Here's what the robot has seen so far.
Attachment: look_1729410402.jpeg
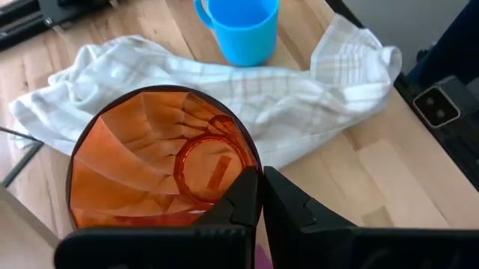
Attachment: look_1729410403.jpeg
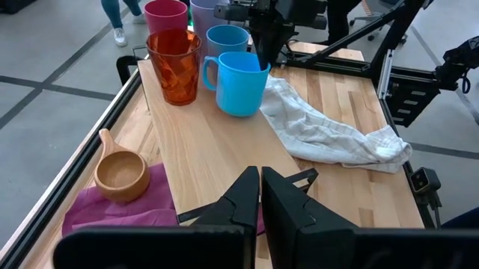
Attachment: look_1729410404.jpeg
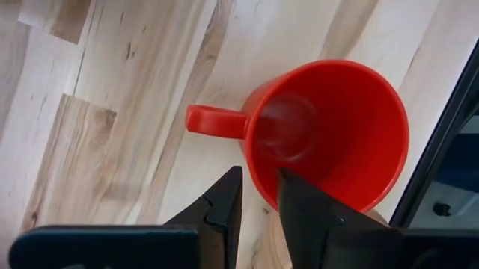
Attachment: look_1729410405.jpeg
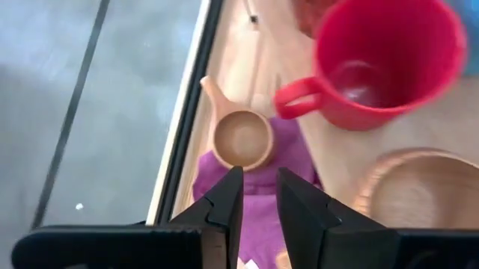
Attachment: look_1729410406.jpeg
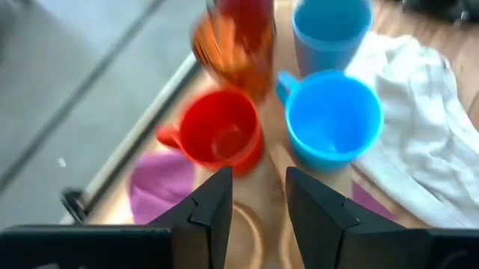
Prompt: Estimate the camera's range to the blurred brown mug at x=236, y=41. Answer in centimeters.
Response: 25.9

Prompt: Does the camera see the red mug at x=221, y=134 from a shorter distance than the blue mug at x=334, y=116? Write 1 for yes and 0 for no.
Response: 0

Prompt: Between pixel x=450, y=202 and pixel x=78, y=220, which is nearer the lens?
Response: pixel x=450, y=202

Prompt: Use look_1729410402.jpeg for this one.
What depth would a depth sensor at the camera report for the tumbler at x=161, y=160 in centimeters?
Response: 13.3

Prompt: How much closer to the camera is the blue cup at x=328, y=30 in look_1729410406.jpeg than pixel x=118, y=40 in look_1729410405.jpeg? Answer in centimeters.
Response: 136.5

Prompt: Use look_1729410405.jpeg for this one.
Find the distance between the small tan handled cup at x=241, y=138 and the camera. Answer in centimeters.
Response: 38.7

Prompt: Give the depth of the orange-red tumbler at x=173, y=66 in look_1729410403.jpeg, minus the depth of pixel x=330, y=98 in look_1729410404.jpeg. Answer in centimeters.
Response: 22.0

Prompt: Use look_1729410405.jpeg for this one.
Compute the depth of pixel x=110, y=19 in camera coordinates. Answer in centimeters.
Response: 169.9

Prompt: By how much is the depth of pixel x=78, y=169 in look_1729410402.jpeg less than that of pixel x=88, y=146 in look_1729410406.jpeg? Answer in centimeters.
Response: 145.1

